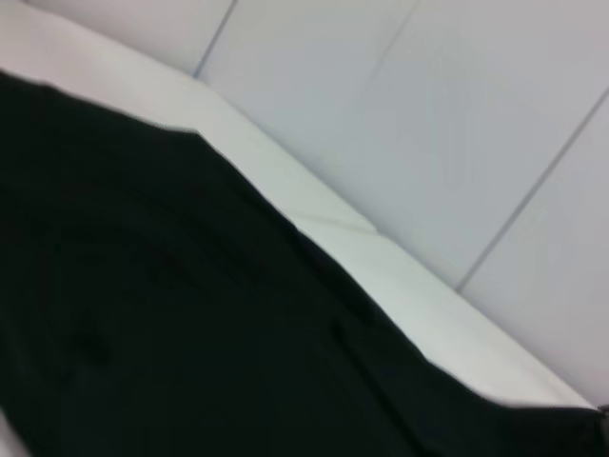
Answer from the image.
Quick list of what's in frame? Dark cloth, white surface, pale panels with seams
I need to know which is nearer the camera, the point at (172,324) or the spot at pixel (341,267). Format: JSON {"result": "point at (172,324)"}
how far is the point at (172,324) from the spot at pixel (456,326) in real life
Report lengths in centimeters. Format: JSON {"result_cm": 52.7}
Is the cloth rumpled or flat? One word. Rumpled
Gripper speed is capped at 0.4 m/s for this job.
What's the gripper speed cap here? 0.4 m/s
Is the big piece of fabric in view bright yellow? No, it's black or very dark
